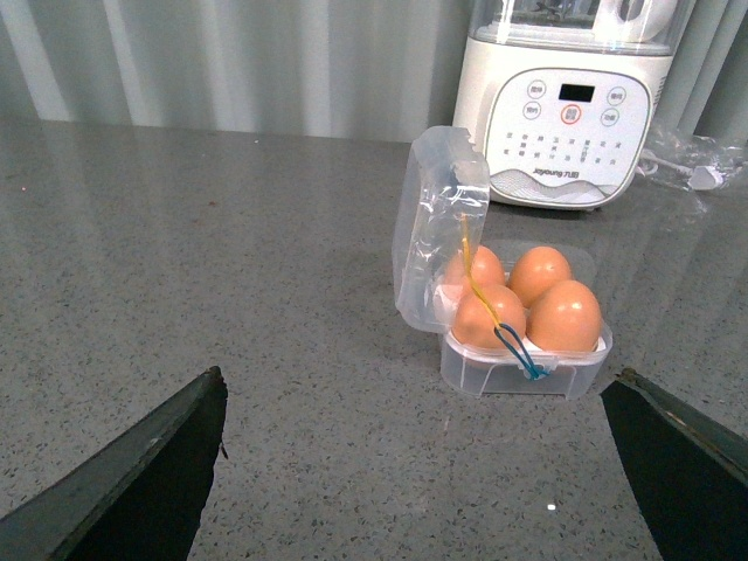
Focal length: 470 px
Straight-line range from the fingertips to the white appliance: 432 millimeters.
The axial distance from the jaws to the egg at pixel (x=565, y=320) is 138 millimeters.
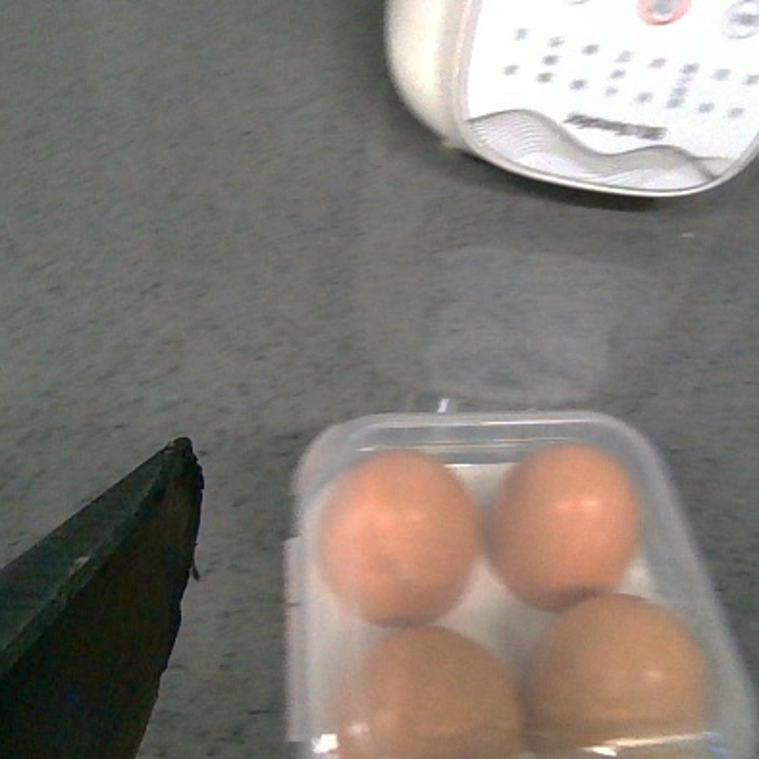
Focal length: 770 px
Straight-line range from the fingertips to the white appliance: 263 millimeters.
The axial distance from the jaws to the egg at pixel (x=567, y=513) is 65 millimeters.
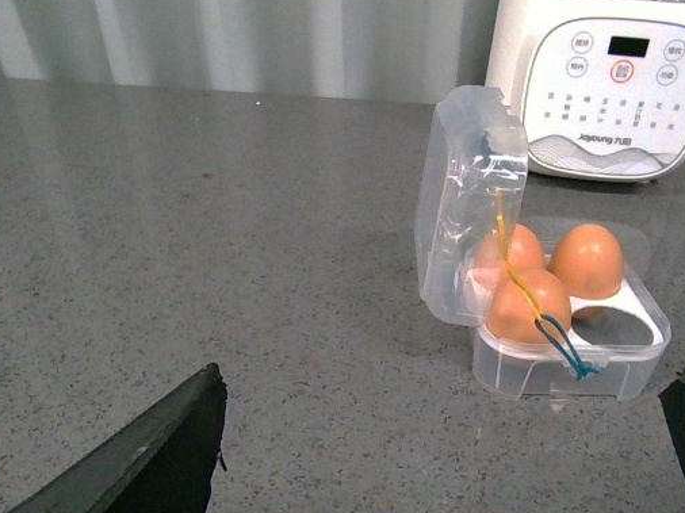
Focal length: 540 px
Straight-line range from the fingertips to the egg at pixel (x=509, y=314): 166 millimeters.
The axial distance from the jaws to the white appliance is 396 millimeters.
